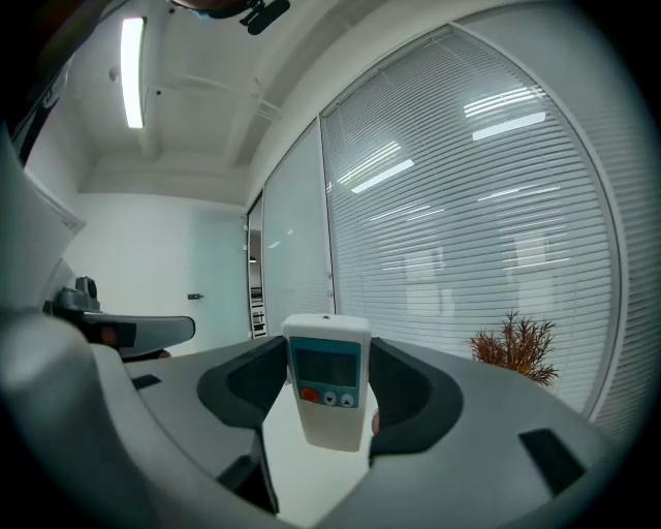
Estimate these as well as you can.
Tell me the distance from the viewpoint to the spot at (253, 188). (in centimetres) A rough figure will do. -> 217
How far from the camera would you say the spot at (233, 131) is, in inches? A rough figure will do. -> 70
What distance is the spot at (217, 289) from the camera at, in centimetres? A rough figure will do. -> 204
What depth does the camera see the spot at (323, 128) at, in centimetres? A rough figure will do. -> 92
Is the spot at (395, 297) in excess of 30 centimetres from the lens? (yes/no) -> Yes.
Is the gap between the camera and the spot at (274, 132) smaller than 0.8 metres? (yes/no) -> No.
